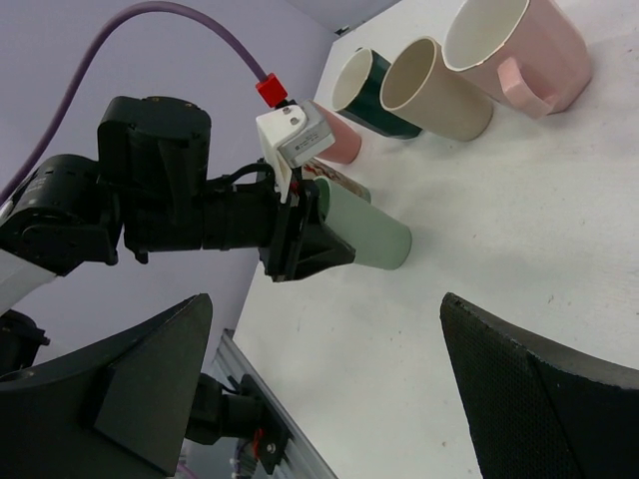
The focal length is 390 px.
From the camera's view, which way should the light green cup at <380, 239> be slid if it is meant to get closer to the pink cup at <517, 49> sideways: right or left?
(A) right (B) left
(A) right
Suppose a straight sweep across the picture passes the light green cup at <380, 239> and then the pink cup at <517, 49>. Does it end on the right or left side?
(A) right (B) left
(A) right
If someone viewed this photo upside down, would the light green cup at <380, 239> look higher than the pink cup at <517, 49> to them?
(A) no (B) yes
(B) yes
